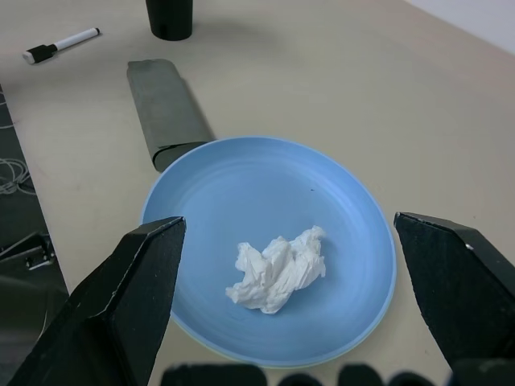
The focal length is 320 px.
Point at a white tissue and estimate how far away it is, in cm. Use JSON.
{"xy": [286, 267], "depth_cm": 21.4}
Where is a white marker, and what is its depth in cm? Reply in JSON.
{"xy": [38, 54], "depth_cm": 38.8}
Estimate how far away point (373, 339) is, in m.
0.217
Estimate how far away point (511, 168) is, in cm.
35.8
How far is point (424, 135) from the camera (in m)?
0.379
